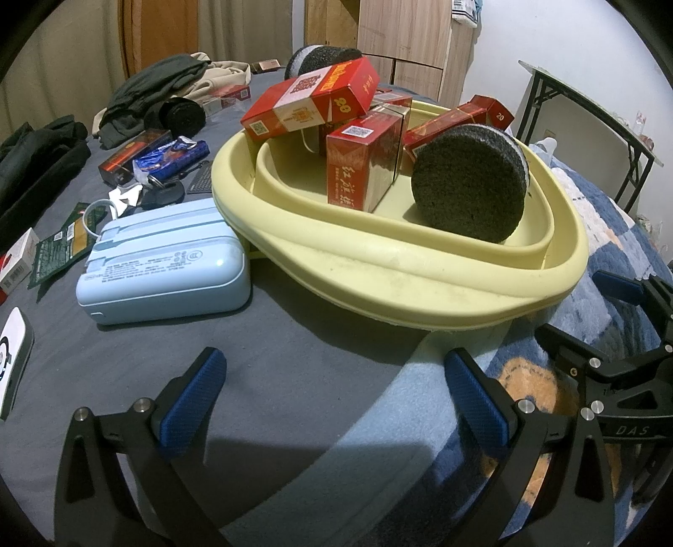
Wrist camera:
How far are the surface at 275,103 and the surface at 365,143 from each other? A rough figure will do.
7 centimeters
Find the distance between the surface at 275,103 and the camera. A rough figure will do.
12 centimeters
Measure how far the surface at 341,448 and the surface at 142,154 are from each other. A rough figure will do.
28 centimeters
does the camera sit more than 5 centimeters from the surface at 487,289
yes
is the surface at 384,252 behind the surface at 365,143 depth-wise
no
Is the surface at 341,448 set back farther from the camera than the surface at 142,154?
no
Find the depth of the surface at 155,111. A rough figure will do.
19 centimeters
